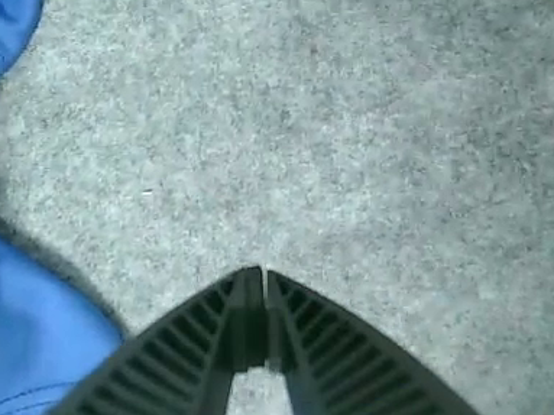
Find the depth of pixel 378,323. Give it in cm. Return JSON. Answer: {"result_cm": 25.5}
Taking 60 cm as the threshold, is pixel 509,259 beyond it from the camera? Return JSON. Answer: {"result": false}
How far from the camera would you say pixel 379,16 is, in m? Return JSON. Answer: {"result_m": 0.233}
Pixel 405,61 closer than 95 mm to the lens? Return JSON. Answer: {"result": false}
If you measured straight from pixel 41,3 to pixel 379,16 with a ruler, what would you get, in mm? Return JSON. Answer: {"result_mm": 125}
